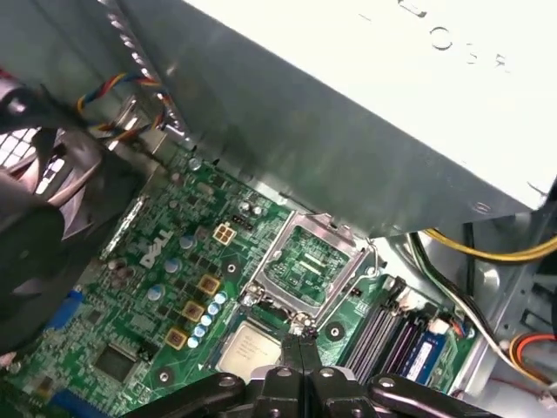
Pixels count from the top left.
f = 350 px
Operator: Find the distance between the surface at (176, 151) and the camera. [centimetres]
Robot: Looks like 22.2 centimeters.
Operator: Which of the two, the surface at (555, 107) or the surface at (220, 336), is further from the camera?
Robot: Farther: the surface at (220, 336)
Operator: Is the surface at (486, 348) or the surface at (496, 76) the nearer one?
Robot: The surface at (496, 76) is in front.
